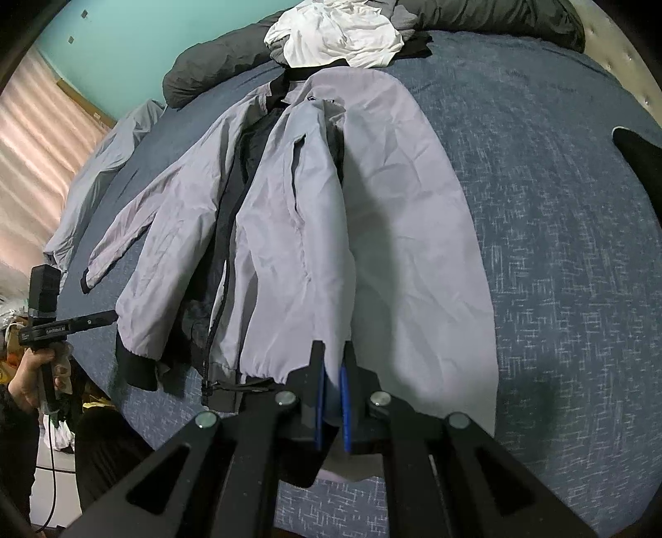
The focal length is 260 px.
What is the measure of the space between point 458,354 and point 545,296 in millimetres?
99

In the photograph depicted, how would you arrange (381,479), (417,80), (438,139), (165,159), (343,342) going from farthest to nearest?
(165,159), (417,80), (438,139), (381,479), (343,342)

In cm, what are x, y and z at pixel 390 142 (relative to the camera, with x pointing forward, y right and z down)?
(27.3, 7.7, -17.9)

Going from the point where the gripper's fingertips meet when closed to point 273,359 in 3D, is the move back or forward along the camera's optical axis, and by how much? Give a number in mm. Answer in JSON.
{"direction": "forward", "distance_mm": 57}

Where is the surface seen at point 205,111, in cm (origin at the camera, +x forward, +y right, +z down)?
(65.4, -43.0, -60.6)

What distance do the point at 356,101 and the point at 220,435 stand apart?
1.438 ft

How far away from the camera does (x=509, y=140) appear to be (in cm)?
23.1

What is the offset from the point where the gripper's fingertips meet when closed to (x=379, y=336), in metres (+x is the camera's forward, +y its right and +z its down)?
(0.061, 0.038, 0.002)

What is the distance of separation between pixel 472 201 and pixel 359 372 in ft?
0.72

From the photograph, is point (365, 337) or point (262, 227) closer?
point (365, 337)

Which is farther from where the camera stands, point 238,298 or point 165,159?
point 165,159

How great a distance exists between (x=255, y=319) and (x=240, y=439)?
0.503 feet

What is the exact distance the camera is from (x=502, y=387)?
15.1cm

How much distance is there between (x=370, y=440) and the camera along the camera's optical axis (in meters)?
0.07

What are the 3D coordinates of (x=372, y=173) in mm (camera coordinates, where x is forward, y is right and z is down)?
(257, 48, -124)

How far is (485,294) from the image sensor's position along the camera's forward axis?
18.2 cm

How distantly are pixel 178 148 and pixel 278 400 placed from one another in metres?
0.81

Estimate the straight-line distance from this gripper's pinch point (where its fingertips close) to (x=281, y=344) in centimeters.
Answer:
6.8

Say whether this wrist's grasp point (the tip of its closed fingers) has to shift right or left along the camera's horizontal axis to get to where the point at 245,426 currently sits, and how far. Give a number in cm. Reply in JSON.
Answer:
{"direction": "left", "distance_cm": 2.8}

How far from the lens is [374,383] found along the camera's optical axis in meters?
0.10

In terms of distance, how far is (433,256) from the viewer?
209 millimetres

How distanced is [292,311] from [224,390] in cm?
11.7

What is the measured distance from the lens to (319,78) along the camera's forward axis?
0.36 meters

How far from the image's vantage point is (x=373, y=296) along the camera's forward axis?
205mm

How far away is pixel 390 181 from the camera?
0.818 feet

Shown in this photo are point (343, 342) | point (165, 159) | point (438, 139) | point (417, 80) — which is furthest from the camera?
point (165, 159)

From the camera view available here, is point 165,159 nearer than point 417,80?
No
